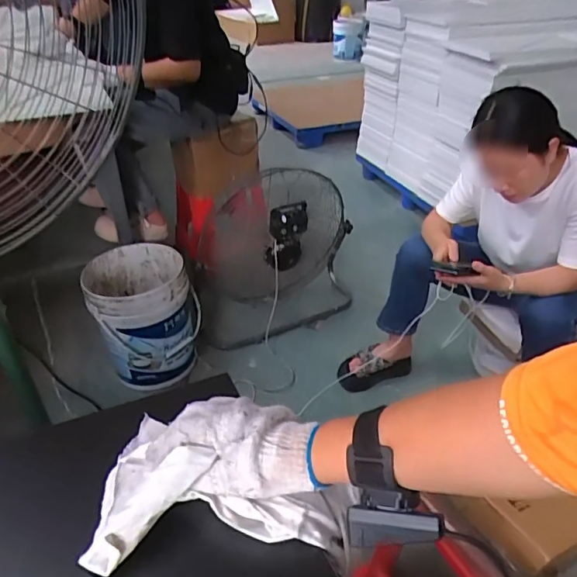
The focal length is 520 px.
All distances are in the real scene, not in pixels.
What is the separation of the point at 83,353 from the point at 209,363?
0.529m

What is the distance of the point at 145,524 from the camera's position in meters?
0.391

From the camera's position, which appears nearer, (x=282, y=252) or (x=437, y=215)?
(x=437, y=215)

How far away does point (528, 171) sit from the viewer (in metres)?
1.199

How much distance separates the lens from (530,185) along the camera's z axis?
1.241 meters

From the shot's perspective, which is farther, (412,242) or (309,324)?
(309,324)

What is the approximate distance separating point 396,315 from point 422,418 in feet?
4.318

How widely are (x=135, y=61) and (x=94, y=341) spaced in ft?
3.474

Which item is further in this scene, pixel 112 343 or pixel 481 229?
pixel 112 343

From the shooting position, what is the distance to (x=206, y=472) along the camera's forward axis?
41.7 cm

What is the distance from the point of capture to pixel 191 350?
5.909ft

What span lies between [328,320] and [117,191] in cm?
96.0

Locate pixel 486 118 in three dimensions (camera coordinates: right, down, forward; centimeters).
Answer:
(44.8, -38.5, 116.8)

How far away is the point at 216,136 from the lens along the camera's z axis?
209.5 cm

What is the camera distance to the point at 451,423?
13.41 inches

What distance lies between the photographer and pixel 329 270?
7.276ft

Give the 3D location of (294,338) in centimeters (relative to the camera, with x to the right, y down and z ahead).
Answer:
(2.2, 19.2, 198.2)

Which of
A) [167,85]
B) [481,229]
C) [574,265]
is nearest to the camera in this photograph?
[574,265]

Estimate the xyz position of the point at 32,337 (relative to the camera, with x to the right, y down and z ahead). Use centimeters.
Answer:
(-91.2, 17.5, 183.9)

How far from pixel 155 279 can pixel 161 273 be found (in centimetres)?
3.3

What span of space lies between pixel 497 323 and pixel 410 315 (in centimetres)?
29.7

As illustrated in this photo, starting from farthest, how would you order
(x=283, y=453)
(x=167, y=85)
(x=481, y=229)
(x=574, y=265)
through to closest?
(x=167, y=85) > (x=481, y=229) > (x=574, y=265) > (x=283, y=453)

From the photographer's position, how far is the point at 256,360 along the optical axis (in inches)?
74.31
